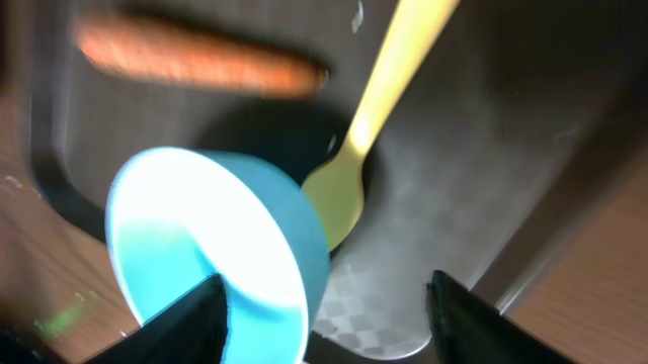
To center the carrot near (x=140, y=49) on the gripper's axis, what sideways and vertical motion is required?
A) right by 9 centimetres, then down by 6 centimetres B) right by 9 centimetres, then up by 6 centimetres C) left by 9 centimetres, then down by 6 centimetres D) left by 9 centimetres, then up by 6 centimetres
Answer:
D
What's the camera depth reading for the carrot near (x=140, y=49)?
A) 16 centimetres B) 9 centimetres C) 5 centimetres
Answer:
A
